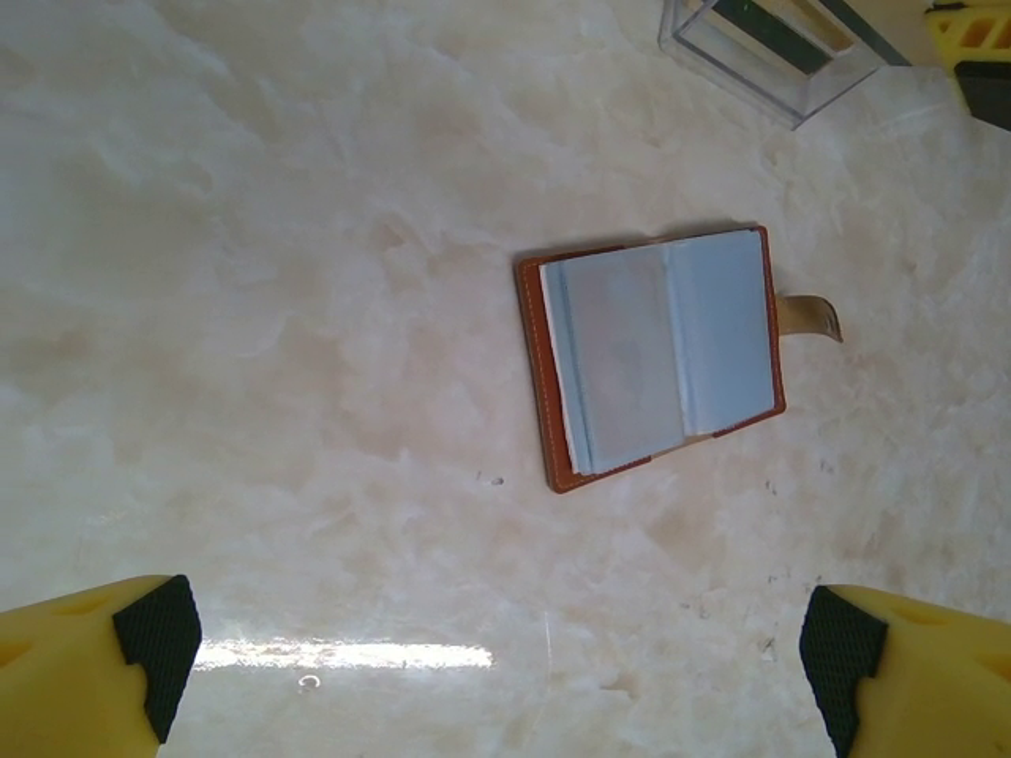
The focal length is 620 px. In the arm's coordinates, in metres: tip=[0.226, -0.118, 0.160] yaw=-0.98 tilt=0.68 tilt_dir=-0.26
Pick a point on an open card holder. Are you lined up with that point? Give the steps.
Open card holder: pixel (656, 356)
Spot straight below the gripper: (283, 469)
Offset right in the picture ≈ 0.165 m
Offset up in the picture ≈ 0.041 m
Picture right, in the arm's axes = (cos(yaw), sin(yaw)) = (cos(-0.98), sin(-0.98)) = (0.557, -0.830)
Picture up, in the arm's axes = (-sin(yaw), cos(yaw)) = (0.830, 0.557)
Move = offset right × picture right + offset up × picture up = 0.165 × (0.557, -0.830) + 0.041 × (0.830, 0.557) = (0.126, -0.114) m
Goal = tip + move = (0.226, -0.118) + (0.126, -0.114) = (0.352, -0.232) m
Length of the move = √(0.126² + (-0.114)²) = 0.170 m
Lined up (within 0.02 m)? 0.170 ≥ 0.02, so no
